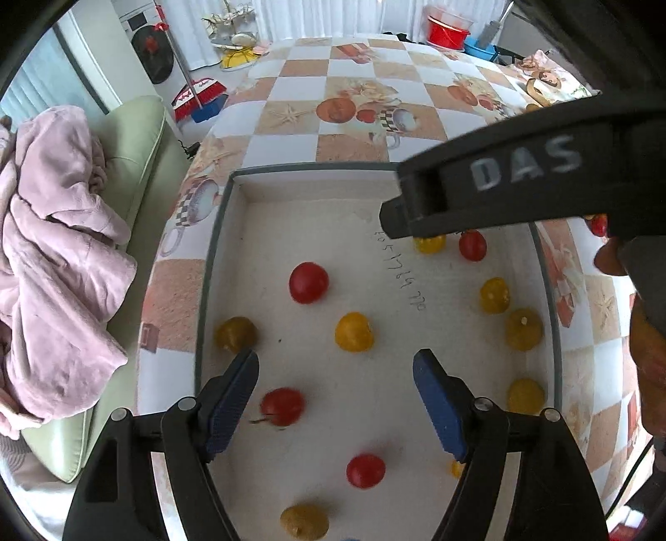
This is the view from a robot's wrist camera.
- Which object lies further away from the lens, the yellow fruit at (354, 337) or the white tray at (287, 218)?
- the white tray
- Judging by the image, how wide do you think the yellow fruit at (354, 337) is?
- 19 millimeters
